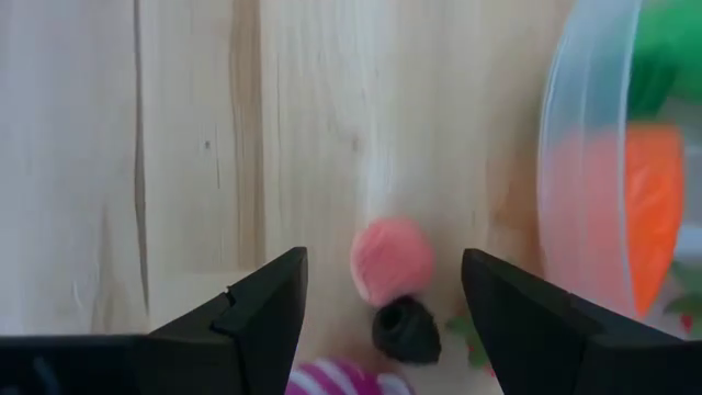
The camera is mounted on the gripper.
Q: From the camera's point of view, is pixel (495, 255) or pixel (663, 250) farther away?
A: pixel (495, 255)
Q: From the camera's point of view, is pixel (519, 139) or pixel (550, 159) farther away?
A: pixel (519, 139)
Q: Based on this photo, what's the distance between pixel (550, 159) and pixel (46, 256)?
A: ~17.6cm
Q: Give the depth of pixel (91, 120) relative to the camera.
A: ~12.8cm
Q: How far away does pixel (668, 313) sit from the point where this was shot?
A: ~14.7cm
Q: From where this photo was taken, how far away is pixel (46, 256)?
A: ~12.7cm
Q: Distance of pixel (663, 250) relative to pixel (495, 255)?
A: ~5.3cm
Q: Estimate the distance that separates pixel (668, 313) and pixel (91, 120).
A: ~24.0cm
